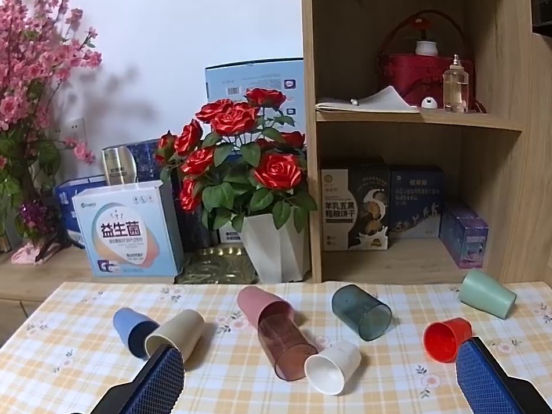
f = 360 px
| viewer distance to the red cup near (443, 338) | 22 inches. |
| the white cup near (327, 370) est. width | 3 inches. |
